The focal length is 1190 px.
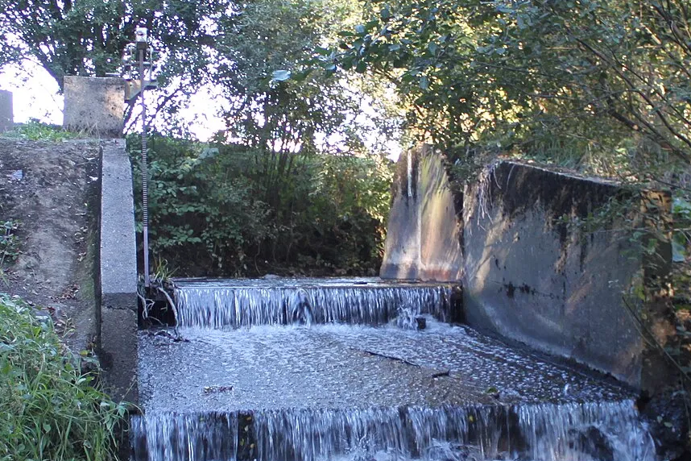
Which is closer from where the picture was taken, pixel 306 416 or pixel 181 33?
pixel 306 416

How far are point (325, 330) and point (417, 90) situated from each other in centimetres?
616

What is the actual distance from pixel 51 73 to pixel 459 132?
14860 mm

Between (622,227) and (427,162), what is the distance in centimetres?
727

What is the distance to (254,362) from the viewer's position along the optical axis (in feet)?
39.8

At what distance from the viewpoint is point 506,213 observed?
14088 millimetres

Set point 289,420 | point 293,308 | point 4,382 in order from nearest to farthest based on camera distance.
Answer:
1. point 4,382
2. point 289,420
3. point 293,308

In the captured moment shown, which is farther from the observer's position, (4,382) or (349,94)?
(349,94)

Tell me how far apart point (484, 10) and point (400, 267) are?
33.9ft

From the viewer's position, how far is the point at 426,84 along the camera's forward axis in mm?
8421

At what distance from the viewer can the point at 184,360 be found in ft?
40.2

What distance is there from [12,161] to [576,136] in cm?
646

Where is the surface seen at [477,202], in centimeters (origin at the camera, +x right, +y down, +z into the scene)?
(168, -35, 1504)

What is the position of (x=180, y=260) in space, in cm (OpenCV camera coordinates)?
(-285, 53, 2058)

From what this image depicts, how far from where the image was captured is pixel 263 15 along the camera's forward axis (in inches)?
774

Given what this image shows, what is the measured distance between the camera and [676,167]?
30.1 feet

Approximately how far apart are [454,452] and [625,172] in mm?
2723

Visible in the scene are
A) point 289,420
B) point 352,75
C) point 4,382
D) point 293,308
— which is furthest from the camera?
point 352,75

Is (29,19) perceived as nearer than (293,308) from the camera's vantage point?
No

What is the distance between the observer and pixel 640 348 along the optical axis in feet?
34.7

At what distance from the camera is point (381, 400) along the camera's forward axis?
10085 mm

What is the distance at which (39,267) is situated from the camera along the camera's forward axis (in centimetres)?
1098

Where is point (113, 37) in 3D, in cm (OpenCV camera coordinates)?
(-418, -348, 2167)
